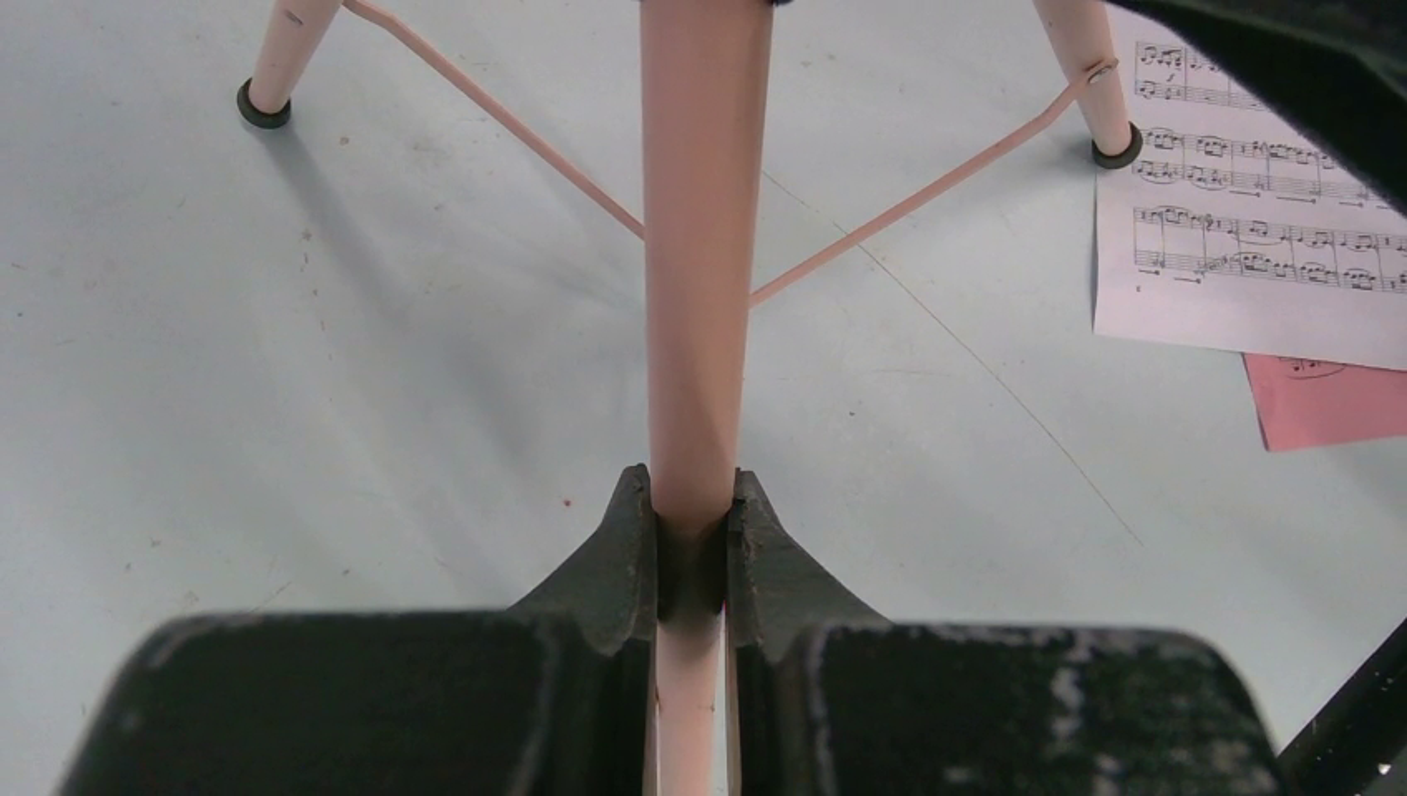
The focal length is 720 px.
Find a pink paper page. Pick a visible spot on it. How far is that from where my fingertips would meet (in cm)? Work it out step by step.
Where the fingertips would meet: at (700, 490), depth ~ 14.9 cm
Pink paper page: at (1326, 405), depth ~ 31.2 cm
Ahead = object depth - fingertip depth = 31.2 - 14.9 = 16.3 cm
Right of the fingertips ~ 27.5 cm
Down from the fingertips ~ -1.6 cm
Straight-line distance = sqrt(ahead**2 + right**2 + down**2) = sqrt(16.3**2 + 27.5**2 + (-1.6)**2) = 32.0 cm
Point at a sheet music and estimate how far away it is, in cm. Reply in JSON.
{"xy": [1253, 244], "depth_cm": 32.5}
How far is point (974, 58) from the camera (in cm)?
33.7
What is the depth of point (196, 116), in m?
0.316
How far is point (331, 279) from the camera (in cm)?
30.6
